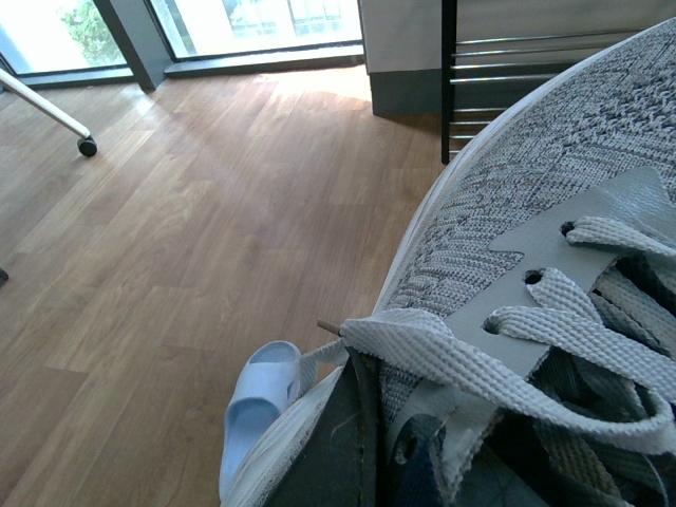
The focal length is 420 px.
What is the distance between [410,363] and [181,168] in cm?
117.4

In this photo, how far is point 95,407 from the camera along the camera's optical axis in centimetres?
66.6

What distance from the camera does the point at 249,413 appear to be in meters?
0.489

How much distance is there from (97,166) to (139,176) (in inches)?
7.55

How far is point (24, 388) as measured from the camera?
0.714 metres

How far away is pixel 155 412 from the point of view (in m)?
0.642

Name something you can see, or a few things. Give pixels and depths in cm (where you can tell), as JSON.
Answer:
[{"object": "black caster", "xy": [88, 146], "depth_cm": 129.1}, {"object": "dark frame post", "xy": [132, 43]}, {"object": "slanted white furniture leg", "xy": [48, 109]}]

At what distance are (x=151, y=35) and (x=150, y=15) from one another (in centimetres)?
6.5

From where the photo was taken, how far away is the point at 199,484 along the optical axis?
56.2cm

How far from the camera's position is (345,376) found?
0.244 ft

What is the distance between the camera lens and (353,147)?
1.056 m

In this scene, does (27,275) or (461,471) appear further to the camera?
(27,275)

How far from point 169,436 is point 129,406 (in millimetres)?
97

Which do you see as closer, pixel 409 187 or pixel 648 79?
pixel 648 79

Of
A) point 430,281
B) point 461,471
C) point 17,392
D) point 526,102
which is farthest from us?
point 17,392

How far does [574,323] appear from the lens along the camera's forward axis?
0.071 metres

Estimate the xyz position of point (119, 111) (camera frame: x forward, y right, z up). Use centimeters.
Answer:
(149.1, -77.7, 52.8)

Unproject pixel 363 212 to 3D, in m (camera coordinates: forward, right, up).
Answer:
(0.866, 0.053, 0.096)
